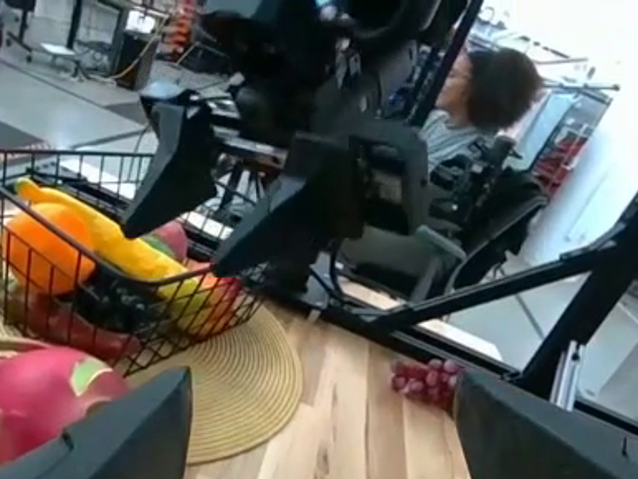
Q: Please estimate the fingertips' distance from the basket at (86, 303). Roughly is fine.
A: Approx. 40 cm
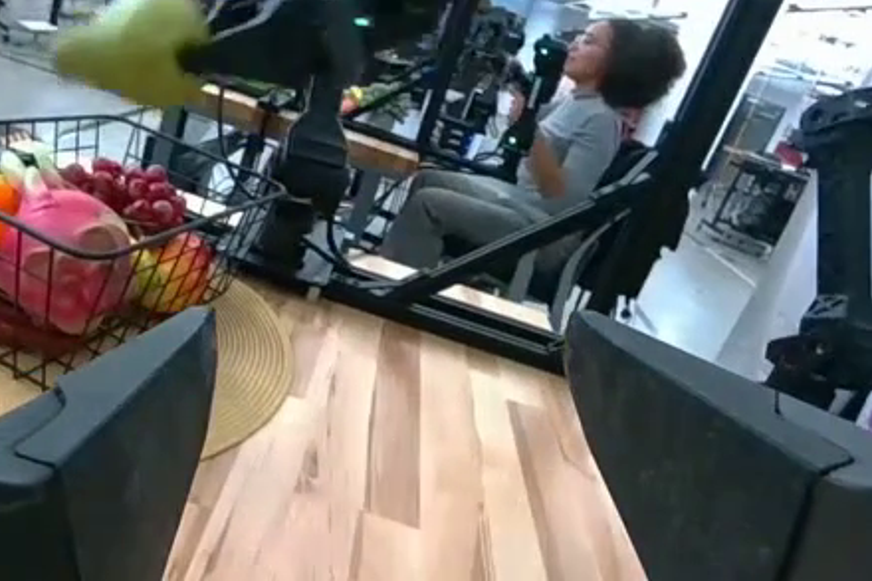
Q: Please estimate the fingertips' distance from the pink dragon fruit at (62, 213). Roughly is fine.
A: Approx. 38 cm
